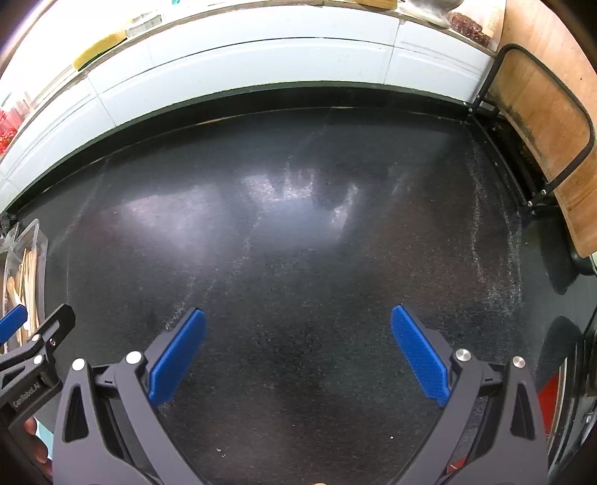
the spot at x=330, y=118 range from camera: 30.1 cm
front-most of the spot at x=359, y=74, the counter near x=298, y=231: the counter near x=298, y=231
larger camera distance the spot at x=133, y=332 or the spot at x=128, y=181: the spot at x=128, y=181
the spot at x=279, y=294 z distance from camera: 20.7 cm
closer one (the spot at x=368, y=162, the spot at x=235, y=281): the spot at x=235, y=281
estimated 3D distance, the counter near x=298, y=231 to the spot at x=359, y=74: 26.8 cm
